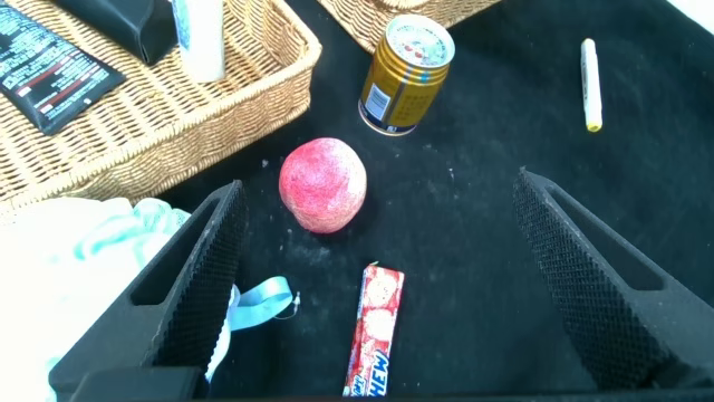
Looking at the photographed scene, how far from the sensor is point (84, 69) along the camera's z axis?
294mm

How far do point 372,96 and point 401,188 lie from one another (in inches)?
3.47

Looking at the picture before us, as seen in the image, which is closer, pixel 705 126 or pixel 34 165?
pixel 34 165

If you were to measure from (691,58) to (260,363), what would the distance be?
712 mm

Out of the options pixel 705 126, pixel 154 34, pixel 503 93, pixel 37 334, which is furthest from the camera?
pixel 705 126

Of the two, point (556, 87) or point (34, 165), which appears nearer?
point (34, 165)

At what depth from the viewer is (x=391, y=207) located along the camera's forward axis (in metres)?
0.33

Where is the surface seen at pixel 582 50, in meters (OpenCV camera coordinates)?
(0.309, -0.197, 0.473)

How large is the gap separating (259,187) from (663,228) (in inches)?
16.44

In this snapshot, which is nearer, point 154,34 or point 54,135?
point 54,135

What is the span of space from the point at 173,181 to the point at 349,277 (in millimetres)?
160

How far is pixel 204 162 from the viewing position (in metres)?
0.30

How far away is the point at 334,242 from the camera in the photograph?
30.0 cm

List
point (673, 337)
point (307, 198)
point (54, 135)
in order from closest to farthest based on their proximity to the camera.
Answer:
point (673, 337) < point (307, 198) < point (54, 135)

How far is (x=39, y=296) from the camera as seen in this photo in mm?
159

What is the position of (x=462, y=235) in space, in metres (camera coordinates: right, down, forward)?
(0.102, 0.032, 0.327)

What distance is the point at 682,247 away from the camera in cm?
37.3

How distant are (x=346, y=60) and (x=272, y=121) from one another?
0.12 meters

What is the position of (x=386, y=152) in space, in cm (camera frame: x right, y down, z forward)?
(3.5, -4.5, 34.9)

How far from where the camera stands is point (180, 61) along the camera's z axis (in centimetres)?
33.6

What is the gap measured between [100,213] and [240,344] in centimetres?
12.6

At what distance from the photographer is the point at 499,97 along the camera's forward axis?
41.3 centimetres

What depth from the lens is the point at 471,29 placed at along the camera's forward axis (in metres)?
0.46
